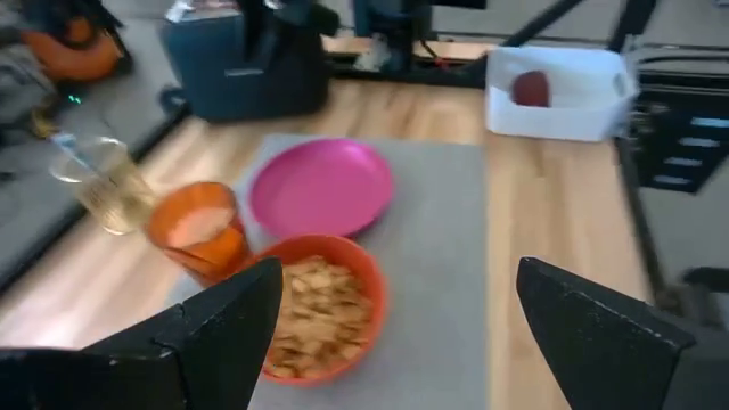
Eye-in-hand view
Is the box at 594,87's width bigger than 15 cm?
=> Yes.
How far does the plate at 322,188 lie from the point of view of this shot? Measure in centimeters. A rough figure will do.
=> 53 cm.
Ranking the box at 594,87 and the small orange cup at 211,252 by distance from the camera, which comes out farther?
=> The box.
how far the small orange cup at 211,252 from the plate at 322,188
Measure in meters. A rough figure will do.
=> 0.21 m.
